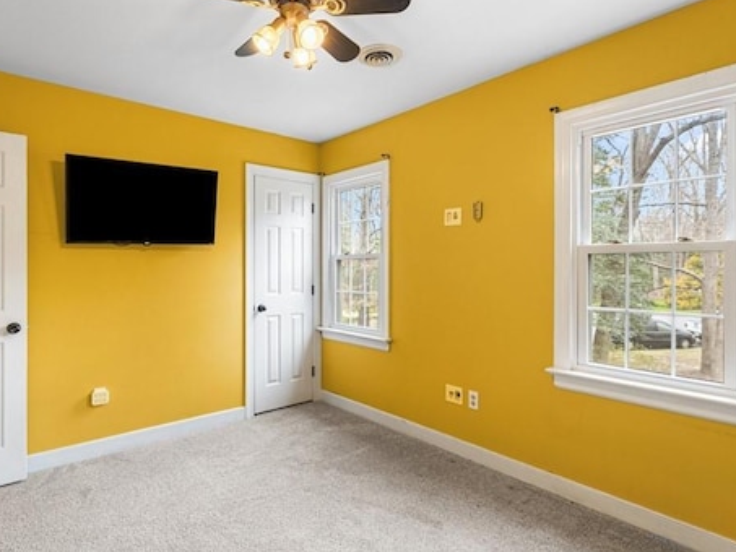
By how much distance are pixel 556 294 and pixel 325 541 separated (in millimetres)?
1755

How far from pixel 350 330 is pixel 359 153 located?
60.5 inches

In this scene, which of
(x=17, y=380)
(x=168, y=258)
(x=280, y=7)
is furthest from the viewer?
(x=168, y=258)

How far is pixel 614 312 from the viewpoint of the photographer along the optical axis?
2.50 meters

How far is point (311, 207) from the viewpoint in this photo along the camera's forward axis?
422 centimetres

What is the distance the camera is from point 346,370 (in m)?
4.08

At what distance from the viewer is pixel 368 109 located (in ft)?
11.3

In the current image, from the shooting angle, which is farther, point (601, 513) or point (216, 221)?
point (216, 221)

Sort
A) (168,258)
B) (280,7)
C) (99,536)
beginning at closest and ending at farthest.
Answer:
1. (280,7)
2. (99,536)
3. (168,258)

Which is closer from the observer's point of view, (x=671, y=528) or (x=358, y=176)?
(x=671, y=528)

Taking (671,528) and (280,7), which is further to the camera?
(671,528)

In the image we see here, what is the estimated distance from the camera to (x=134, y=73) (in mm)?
2708

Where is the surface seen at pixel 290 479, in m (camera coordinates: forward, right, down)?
(2.79, -0.48, 1.22)

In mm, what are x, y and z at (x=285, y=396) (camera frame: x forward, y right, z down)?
(4097, -749, 1074)

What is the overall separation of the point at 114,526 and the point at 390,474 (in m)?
1.53

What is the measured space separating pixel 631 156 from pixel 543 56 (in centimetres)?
75

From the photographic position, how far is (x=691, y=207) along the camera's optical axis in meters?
2.24

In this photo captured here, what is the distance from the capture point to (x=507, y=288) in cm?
289

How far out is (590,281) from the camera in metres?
2.58

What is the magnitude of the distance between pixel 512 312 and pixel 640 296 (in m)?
0.69

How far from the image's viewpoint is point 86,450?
118 inches

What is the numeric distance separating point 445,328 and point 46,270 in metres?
2.67

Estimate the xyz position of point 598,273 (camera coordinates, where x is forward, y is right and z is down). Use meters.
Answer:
(2.56, 1.24, -0.02)
